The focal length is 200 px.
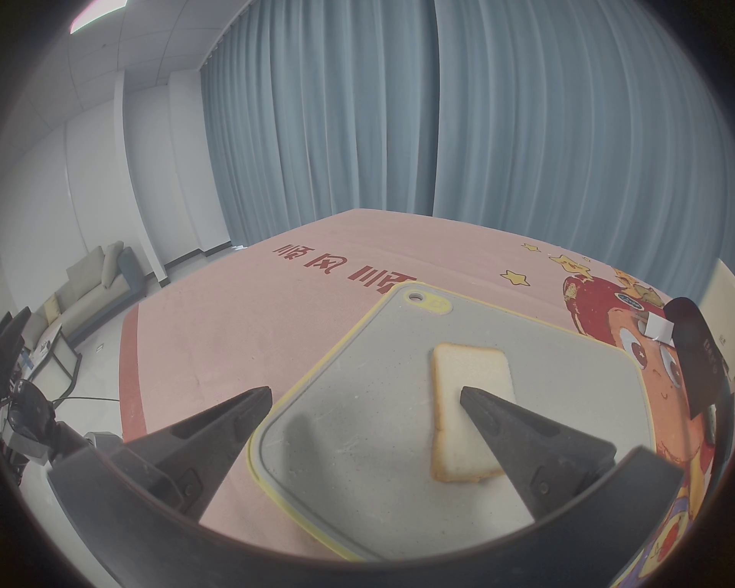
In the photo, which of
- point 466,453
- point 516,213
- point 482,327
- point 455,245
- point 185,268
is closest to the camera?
point 466,453

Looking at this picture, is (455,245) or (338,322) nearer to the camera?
(338,322)

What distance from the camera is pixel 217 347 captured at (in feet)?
0.456

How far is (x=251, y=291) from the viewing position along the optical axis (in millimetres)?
207

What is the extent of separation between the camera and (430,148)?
29.33 inches

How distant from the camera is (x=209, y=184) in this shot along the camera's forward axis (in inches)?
83.82

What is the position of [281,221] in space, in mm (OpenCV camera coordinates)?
(-787, -668, 1680)

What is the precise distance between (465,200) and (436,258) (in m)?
0.745

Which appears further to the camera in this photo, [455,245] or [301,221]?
[301,221]

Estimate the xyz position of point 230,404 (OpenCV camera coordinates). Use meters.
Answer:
(-0.056, 0.045, 0.065)

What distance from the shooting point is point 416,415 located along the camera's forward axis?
9.4 centimetres

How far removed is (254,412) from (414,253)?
251mm

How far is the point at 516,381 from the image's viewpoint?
102mm

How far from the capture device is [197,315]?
0.572 ft

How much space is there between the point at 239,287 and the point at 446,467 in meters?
0.258

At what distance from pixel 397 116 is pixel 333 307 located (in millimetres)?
1019

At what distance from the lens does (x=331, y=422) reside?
93 millimetres
